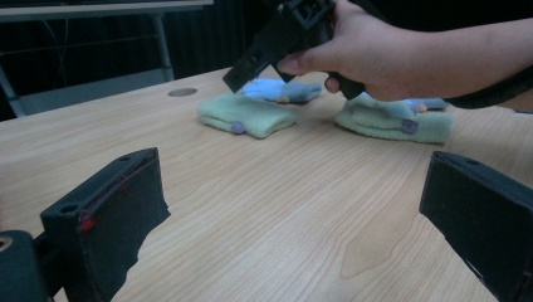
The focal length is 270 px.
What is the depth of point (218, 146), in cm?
28.9
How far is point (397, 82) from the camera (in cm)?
23.2
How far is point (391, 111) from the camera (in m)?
0.291
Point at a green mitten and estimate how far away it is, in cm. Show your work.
Position in the image: (235, 113)
Edges: (201, 104), (284, 127)
Span in pixels = √((284 − 201)² + (127 − 104)²) = 86 px
Physical span ≈ 10.8 cm
Distance = focal length × physical span / span in pixels = 270 × 10.8 / 86 = 33.9 cm
